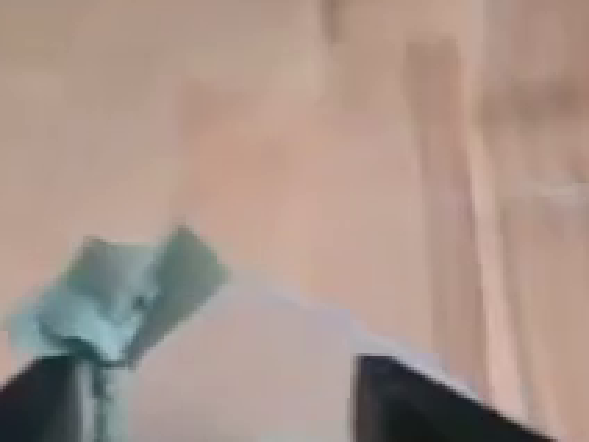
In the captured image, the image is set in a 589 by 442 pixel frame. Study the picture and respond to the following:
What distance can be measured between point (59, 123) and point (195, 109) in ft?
0.15

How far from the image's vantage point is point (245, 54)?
31.7 centimetres

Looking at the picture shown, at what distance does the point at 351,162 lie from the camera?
280mm

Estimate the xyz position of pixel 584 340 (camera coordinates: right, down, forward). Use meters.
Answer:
(0.070, 0.030, 0.237)

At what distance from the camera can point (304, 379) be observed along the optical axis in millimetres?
233

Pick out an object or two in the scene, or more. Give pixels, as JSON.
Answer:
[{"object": "packet", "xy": [112, 296]}]

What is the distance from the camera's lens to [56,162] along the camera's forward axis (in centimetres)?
28.8

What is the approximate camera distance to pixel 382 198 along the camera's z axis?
0.27 m

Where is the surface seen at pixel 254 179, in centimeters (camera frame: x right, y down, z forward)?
(-1.3, -1.3, 27.8)

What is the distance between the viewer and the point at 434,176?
27.5 centimetres

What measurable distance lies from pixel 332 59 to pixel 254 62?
26 millimetres

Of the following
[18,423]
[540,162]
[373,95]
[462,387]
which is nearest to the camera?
[18,423]

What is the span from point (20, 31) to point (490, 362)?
0.697 ft

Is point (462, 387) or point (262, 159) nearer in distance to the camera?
point (462, 387)

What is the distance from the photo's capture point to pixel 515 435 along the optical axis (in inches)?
3.37

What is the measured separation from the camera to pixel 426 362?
0.769 feet

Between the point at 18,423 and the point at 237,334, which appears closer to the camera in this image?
the point at 18,423

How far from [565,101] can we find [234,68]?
10.6 centimetres
